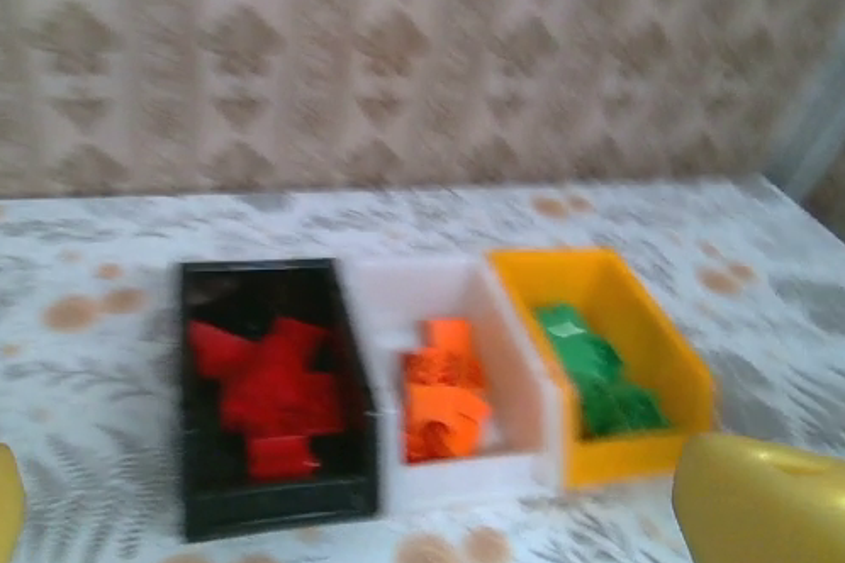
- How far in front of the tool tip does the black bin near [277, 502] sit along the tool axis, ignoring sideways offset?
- 205 mm
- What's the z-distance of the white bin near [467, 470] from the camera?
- 413 mm
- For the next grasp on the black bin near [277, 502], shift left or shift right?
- left
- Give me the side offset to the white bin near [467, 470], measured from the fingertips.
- right 80 mm
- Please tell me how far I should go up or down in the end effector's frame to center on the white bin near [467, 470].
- down 246 mm
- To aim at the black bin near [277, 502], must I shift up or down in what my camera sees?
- down
